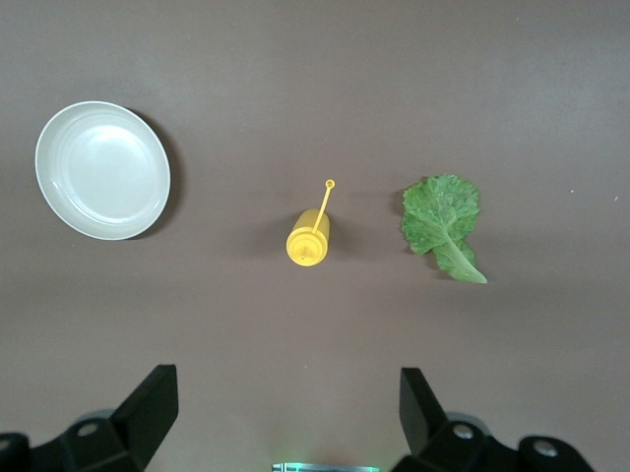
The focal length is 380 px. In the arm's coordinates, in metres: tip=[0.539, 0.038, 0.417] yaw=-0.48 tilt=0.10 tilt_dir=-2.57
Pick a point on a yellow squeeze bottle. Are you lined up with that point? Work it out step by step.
Yellow squeeze bottle: at (308, 238)
Going straight down, the gripper lands at: (317, 242)
Error right in the image ≈ -0.010 m
Error up in the image ≈ 0.005 m
Image right, in the arm's axes = (cos(yaw), sin(yaw)) = (cos(-0.48), sin(-0.48)) = (0.887, -0.462)
Image up, in the arm's axes = (-sin(yaw), cos(yaw)) = (0.462, 0.887)
Move = error right × image right + error up × image up = -0.010 × (0.887, -0.462) + 0.005 × (0.462, 0.887) = (-0.007, 0.009) m
New position = tip + move = (0.539, 0.038) + (-0.007, 0.009) = (0.532, 0.047) m
Length of the move = √((-0.007)² + 0.009²) = 0.011 m
Lined up (within 0.02 m)? 0.011 < 0.02, so yes
